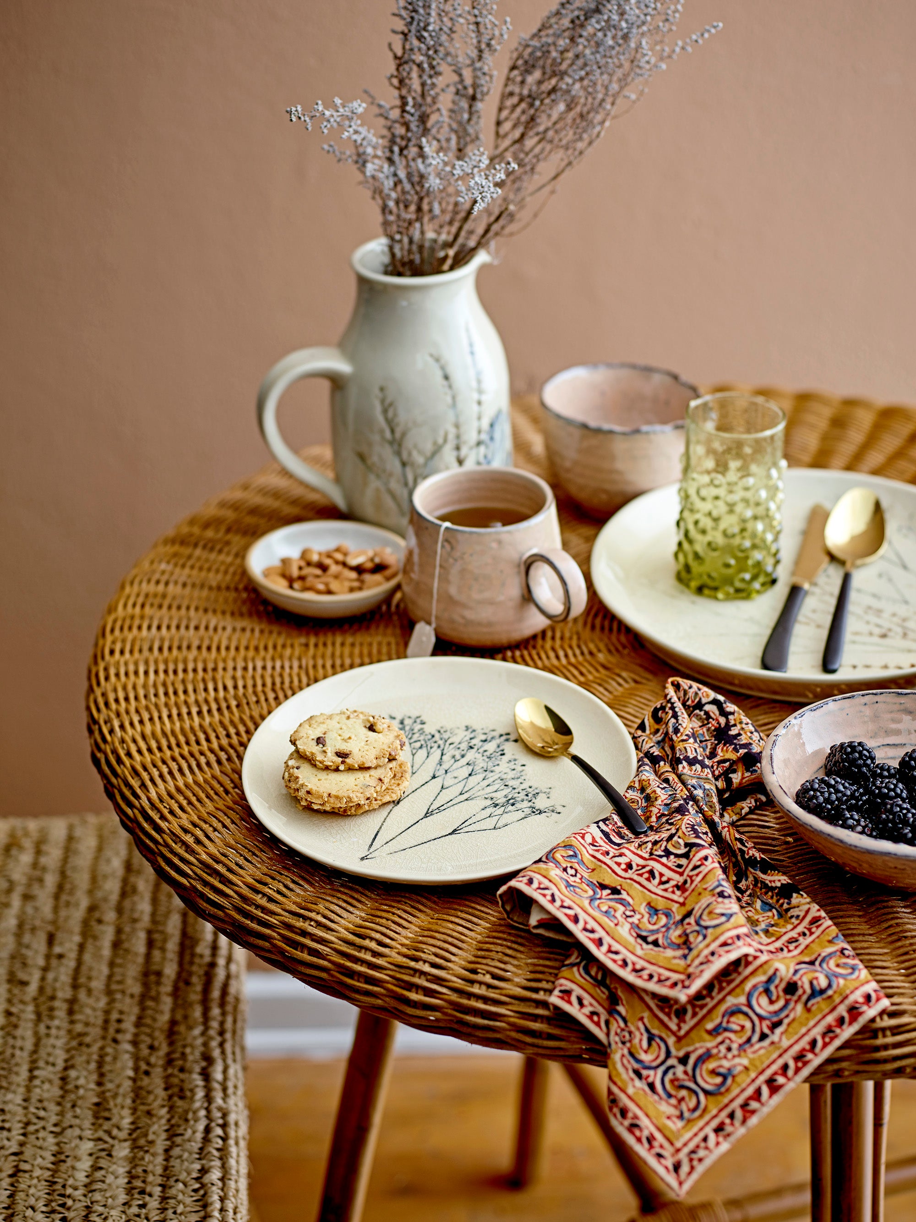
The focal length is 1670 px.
- how wide would u say the white pitcher with botanical print located at column 402, row 390 is
A) 29.8 cm B) 14.3 cm
- B
- Out of the gold spoon located at column 850, row 551 and the patterned napkin located at column 694, row 946, which is closer in?
A) the gold spoon B) the patterned napkin
- B
- Between the two, the botanical print plate located at column 451, row 771 and the textured green glass tumbler located at column 731, row 496, which is the larger?
A) the botanical print plate B) the textured green glass tumbler
- A
- What's the camera depth reading for the botanical print plate located at column 451, row 771?
A) 58.5 cm B) 133.1 cm C) 88.2 cm D) 200.8 cm
- C
- Before the grasp: does the textured green glass tumbler located at column 731, row 496 fit within a 8 cm grip aperture?
A) Yes B) No
- A
- Can you measure the gold spoon located at column 850, row 551 to the white pitcher with botanical print located at column 402, row 390?
A) 29.3 cm B) 19.7 cm
- A
